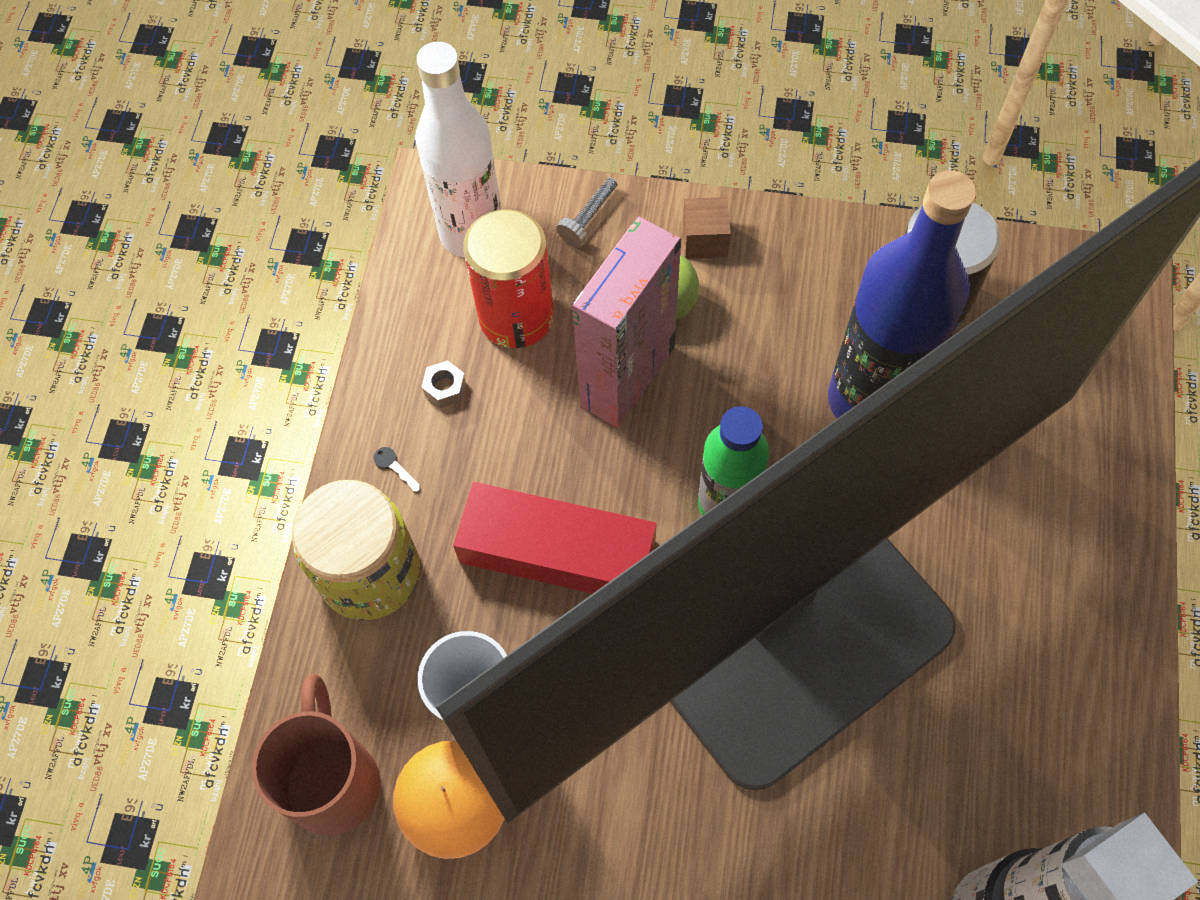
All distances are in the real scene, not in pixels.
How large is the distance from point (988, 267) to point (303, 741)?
0.647 metres

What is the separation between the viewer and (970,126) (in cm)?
209.3

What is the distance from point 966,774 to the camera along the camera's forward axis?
3.225 ft

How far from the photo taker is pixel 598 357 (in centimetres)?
100.6

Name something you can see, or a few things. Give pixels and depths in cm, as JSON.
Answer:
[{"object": "bottle", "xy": [906, 296], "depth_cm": 91.0}, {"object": "block", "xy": [549, 538], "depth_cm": 102.2}]

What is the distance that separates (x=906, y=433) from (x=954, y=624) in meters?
0.347

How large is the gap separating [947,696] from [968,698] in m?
0.016

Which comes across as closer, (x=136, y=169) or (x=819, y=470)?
(x=819, y=470)

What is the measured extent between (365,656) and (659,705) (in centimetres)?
26.2

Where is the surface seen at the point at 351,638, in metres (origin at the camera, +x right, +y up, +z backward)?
(-0.197, -0.149, -1.036)

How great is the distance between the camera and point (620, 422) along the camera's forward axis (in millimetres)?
1100

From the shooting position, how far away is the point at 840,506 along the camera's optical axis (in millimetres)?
765

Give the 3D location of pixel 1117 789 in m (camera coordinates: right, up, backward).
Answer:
(0.386, -0.253, -0.976)

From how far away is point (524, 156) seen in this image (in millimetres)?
2089

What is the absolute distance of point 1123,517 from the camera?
106.3cm

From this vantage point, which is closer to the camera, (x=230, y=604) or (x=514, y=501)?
(x=514, y=501)

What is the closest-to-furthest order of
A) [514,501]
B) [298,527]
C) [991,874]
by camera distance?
[991,874] < [298,527] < [514,501]

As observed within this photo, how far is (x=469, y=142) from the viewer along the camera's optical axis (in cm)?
104.1
